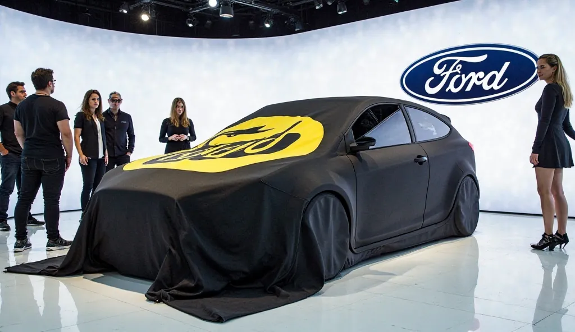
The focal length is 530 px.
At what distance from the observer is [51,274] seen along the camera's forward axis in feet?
12.6

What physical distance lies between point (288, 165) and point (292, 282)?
0.74 m

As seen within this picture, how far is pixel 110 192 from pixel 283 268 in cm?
134

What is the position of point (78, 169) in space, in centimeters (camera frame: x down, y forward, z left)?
(5, 822, 325)

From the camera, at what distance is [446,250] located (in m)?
4.59

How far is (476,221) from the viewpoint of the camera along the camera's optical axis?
17.4ft

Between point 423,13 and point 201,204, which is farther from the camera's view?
point 423,13

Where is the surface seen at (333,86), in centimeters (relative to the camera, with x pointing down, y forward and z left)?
(-134, 888, -78)

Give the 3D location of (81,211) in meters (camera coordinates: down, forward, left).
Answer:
(0.67, 7.82, 3.05)

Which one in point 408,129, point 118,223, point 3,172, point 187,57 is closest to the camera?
point 118,223

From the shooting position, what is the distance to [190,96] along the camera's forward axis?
943cm

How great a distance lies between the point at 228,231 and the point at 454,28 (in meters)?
5.64

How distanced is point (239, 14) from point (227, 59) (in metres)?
0.88

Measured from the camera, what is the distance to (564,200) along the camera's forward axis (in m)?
4.61

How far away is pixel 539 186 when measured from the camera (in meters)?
4.60

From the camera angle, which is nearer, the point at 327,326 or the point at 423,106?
the point at 327,326

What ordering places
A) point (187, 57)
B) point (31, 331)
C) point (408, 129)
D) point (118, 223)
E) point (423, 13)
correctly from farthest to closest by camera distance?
point (187, 57) → point (423, 13) → point (408, 129) → point (118, 223) → point (31, 331)

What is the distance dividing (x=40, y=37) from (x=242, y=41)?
3.44m

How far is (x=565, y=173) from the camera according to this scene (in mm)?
6551

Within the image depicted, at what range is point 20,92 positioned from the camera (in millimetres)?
6055

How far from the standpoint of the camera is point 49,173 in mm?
4762

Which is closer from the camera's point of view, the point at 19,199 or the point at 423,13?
the point at 19,199

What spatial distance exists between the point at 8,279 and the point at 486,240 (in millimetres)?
4128
